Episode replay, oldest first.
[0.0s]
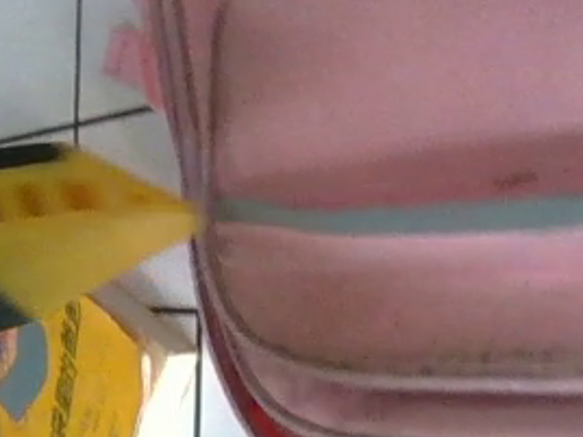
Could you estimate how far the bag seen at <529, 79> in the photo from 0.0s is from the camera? 234 millimetres
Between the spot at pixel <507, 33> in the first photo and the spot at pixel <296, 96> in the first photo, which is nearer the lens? The spot at pixel <507, 33> in the first photo
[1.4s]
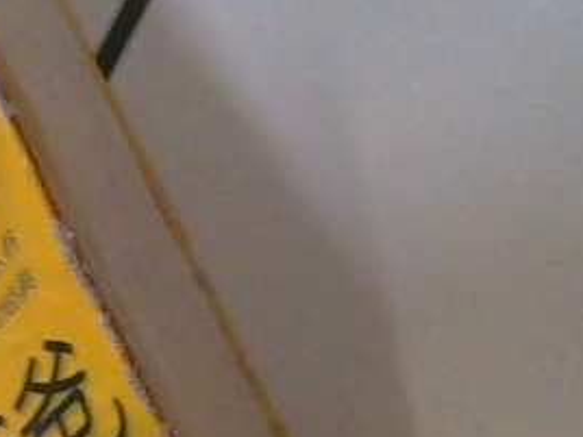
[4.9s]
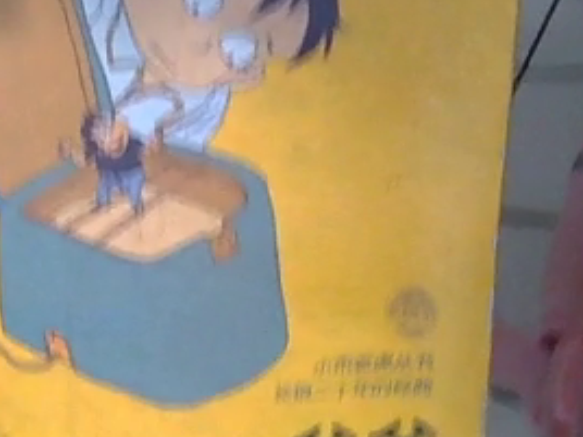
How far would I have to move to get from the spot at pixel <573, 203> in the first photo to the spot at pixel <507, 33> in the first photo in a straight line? 55 millimetres
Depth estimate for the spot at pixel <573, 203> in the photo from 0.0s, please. 210 millimetres
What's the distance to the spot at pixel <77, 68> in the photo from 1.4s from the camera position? 115 millimetres
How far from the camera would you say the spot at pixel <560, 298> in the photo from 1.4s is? 98 millimetres
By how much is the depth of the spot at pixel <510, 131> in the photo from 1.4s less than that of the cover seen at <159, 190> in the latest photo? 73 millimetres
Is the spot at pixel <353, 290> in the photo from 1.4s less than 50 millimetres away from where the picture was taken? No
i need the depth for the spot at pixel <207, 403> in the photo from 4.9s 177 millimetres
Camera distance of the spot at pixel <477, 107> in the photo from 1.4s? 101 millimetres
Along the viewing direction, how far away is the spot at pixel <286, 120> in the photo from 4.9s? 168 millimetres
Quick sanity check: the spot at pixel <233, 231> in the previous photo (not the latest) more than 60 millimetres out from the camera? Yes
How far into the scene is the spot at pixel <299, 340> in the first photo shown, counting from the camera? 273 millimetres
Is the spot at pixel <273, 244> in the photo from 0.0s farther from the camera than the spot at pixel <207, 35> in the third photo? Yes
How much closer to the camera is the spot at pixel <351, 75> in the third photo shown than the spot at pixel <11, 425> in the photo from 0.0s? 291 millimetres
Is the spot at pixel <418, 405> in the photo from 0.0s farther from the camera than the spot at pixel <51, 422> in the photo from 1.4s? Yes
